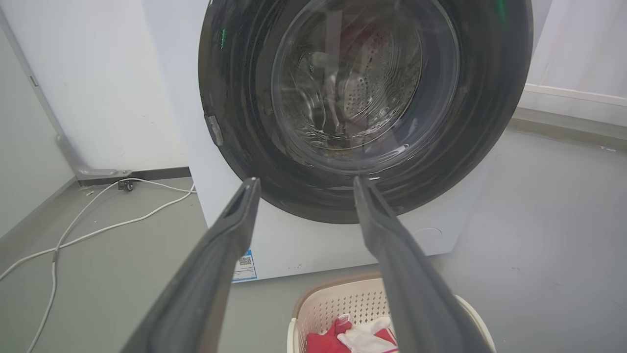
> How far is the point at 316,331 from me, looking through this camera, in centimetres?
It's about 49.4 centimetres away.
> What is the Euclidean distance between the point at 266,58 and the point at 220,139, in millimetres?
I'd say 141 millimetres.
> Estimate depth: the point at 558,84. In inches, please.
Close to 48.5 inches.
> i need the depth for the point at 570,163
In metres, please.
Approximately 1.104 metres.
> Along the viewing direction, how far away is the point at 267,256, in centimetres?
The point at 267,256 sits about 57.6 centimetres away.
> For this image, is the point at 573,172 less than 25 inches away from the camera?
No
